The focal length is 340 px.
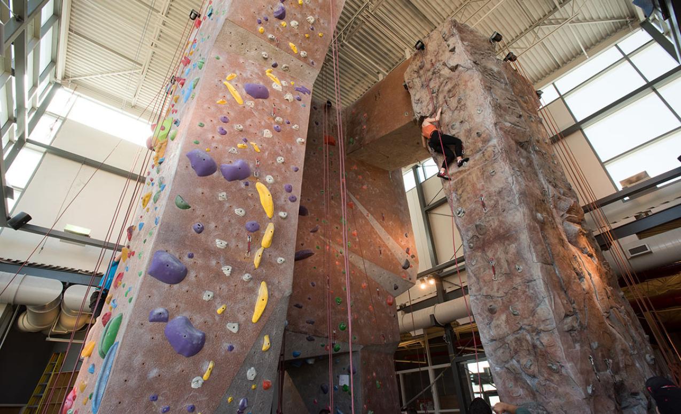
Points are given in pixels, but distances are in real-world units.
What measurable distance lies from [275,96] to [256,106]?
0.85 ft

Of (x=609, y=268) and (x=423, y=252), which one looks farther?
(x=423, y=252)

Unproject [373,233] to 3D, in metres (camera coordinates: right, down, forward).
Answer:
(0.45, 0.37, 4.70)

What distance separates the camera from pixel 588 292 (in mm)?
2672

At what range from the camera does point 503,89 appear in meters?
3.57

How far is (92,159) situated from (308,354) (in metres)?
7.18

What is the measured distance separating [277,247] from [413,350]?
9112 millimetres

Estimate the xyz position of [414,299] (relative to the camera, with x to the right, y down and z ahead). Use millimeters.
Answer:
(1879, 2353, 8586)

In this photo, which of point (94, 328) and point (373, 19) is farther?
point (373, 19)

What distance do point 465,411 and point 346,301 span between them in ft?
14.9

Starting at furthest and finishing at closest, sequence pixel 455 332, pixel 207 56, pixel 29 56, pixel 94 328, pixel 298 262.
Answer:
pixel 455 332 → pixel 29 56 → pixel 298 262 → pixel 207 56 → pixel 94 328

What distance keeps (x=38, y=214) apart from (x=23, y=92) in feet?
7.57

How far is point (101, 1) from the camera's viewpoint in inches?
268

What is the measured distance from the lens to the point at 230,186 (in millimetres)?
2375

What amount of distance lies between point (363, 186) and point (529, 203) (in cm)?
261

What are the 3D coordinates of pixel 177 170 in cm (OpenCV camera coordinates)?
(-106, -24, 221)

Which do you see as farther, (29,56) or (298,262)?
(29,56)

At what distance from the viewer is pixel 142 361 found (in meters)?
1.72

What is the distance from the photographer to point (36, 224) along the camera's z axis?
6555 mm

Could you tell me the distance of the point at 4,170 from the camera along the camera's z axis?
4.62 meters

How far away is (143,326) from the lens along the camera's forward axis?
1779 mm

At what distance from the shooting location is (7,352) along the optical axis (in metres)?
6.09

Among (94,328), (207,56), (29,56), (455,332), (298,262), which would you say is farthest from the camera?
(455,332)
